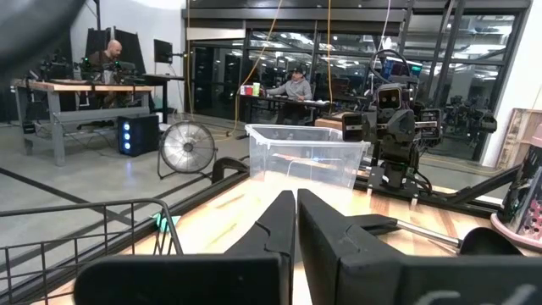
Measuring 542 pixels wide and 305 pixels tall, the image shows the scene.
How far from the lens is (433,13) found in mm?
3977

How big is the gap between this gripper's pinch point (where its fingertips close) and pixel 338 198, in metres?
0.530

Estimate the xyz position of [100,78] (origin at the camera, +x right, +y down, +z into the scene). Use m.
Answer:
(-2.012, -0.897, 3.174)

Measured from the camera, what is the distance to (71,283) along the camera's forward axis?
32.7 cm

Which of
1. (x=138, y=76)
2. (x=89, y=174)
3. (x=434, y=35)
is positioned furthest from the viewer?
(x=434, y=35)

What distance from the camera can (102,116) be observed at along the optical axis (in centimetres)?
314.1

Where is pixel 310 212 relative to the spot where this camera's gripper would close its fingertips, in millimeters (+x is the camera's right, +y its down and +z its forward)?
(1, -2, -26)

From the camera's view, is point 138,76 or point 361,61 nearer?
point 138,76

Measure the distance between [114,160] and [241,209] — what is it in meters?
3.154

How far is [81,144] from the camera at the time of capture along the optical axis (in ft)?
11.904

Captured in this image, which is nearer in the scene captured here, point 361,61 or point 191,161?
point 191,161

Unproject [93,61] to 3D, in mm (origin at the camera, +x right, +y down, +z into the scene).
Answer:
(-2159, -1130, 3274)

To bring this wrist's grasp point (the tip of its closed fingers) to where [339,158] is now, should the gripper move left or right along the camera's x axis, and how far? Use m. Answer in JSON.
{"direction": "right", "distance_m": 0.130}

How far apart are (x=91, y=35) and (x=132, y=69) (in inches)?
28.60

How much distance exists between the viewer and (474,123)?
1789 mm

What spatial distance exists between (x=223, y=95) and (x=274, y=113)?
1229 millimetres

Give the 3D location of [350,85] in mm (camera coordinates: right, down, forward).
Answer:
(1254, -1121, 4439)

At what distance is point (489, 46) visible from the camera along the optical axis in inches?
151.81

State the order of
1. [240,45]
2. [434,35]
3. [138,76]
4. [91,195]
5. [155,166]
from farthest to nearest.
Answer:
[240,45] > [434,35] > [138,76] > [155,166] > [91,195]

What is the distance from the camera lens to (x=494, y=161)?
158.43 inches

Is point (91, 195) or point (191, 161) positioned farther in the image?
point (191, 161)

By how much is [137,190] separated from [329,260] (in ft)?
9.037

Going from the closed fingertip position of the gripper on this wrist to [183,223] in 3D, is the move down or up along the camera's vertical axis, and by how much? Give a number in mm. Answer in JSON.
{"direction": "down", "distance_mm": 101}

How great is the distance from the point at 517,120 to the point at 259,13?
166.93 inches

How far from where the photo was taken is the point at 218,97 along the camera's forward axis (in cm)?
508.0

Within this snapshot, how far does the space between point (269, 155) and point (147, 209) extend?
197.8 centimetres

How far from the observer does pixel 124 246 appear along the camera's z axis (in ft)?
1.311
